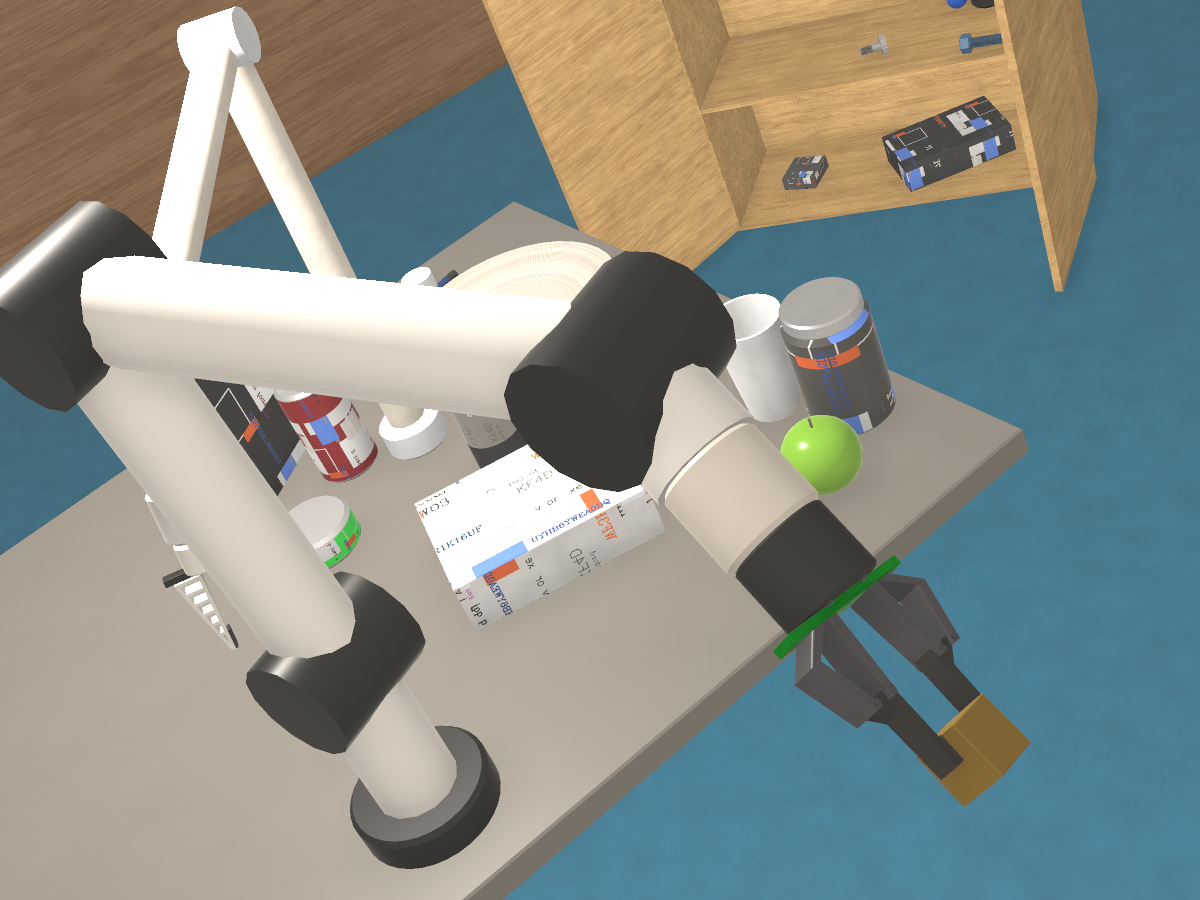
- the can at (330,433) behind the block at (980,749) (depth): 0.9 meters
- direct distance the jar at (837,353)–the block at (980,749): 0.6 meters
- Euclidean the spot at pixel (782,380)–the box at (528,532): 0.3 meters
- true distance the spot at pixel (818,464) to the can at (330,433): 0.5 meters
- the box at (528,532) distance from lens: 1.4 meters
